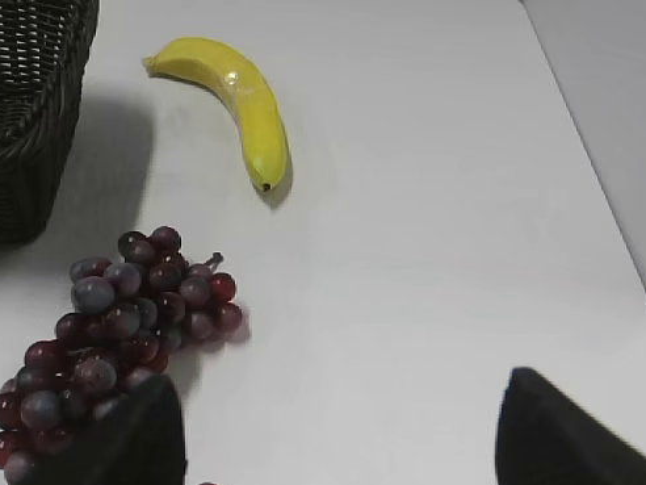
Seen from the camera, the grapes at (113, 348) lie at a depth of 322 mm.
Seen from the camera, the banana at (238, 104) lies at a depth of 481 mm.
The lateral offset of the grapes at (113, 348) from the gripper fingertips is 113 mm to the left.
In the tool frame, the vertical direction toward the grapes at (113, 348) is down.
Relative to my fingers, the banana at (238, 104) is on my left.
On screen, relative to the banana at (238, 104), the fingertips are lower.
